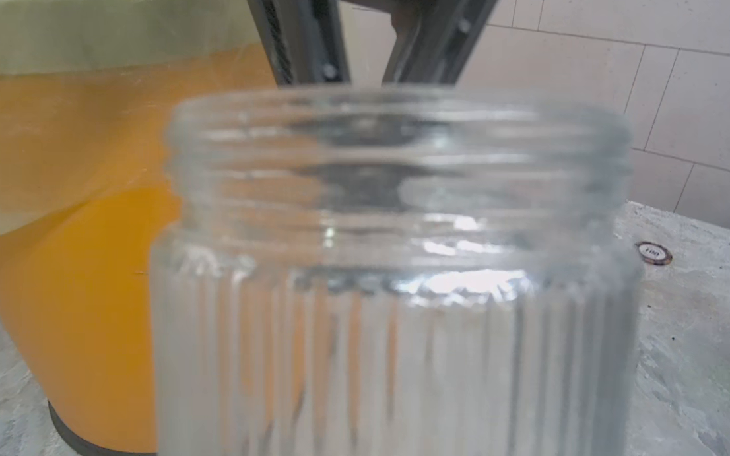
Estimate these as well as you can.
> I want the one farther from the camera, the bin seen at column 78, row 308 or pixel column 643, row 146.
(A) the bin seen at column 78, row 308
(B) pixel column 643, row 146
(B)
> I want the one farther from the camera, pixel column 4, row 292 or pixel column 125, row 78.
(A) pixel column 125, row 78
(B) pixel column 4, row 292
(B)
> I want the one farther from the camera, pixel column 4, row 338 or pixel column 697, row 444.
(A) pixel column 4, row 338
(B) pixel column 697, row 444
(A)
> I want the one farther from the camera, pixel column 288, row 31 or pixel column 48, row 90.
(A) pixel column 48, row 90
(B) pixel column 288, row 31
(A)
